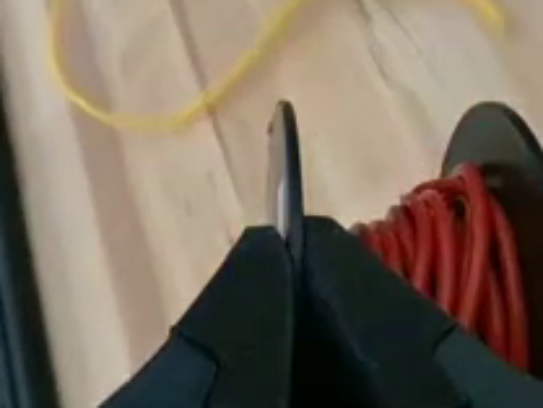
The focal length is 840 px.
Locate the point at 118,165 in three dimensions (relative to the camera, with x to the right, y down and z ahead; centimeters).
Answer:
(-8.2, -2.1, 44.7)

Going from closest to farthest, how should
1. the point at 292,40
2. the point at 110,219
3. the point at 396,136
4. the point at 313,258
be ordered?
the point at 313,258, the point at 396,136, the point at 292,40, the point at 110,219

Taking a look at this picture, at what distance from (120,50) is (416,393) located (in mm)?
423

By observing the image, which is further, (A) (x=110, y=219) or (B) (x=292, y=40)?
(A) (x=110, y=219)

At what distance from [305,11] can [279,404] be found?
0.34 metres

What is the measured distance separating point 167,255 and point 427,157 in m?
0.14

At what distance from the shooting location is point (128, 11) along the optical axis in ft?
1.54

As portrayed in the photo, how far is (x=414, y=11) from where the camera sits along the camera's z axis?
1.164 ft

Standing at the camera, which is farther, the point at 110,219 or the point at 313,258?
the point at 110,219

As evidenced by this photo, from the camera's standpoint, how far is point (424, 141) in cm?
34.1

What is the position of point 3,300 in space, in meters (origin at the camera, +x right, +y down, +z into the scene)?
(-0.145, 0.051, 0.453)

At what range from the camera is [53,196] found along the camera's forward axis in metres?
0.48

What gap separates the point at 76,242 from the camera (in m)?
0.46

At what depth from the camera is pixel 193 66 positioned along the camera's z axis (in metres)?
0.43

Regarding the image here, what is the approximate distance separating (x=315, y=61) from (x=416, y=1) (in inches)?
2.12

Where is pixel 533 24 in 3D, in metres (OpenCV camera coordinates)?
(0.100, -0.069, 0.322)

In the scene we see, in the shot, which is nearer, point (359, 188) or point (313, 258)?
point (313, 258)

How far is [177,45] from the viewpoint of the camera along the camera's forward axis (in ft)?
1.44

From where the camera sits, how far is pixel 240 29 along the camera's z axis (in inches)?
16.29

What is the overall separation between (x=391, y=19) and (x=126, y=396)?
0.32m

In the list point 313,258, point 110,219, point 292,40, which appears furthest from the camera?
point 110,219

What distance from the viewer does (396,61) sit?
0.36 metres
